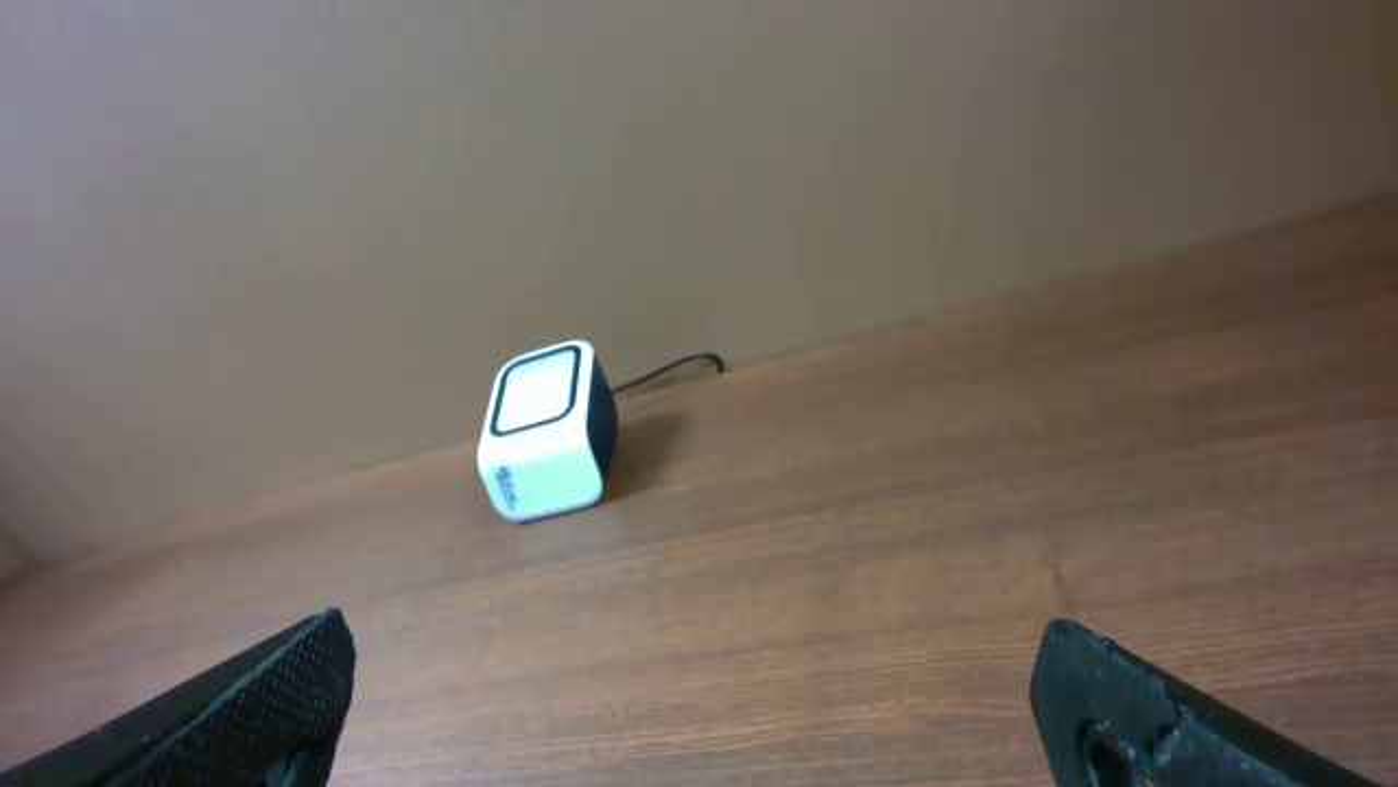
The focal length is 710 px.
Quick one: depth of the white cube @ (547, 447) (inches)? About 19.7 inches.
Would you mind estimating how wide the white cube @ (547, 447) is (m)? Something like 0.105 metres.
